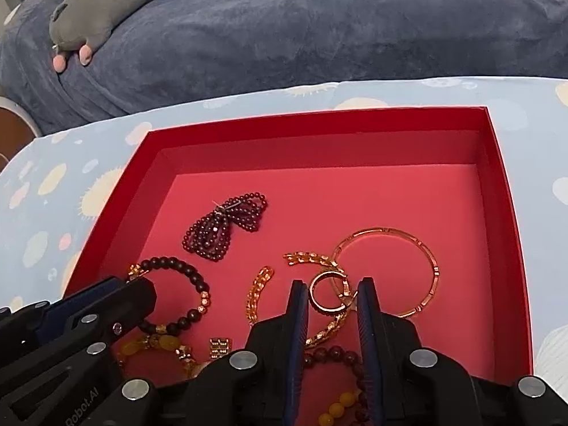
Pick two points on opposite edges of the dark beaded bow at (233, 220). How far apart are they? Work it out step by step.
True size ≈ 6.2 cm
Edges: (192, 253), (264, 196)
Size in the image = √((264 − 192)² + (253 − 196)²) = 92 px
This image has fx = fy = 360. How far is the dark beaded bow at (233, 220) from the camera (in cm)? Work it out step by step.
Distance from the camera = focal length × true size ÷ size in the image = 360 × 6.2 ÷ 92 = 24.3 cm
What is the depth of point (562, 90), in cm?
25.9
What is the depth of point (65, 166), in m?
0.348
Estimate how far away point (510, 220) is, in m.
0.143
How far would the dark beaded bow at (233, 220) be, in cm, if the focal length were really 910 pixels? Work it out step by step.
Distance from the camera = focal length × true size ÷ size in the image = 910 × 6.2 ÷ 92 = 61.3 cm
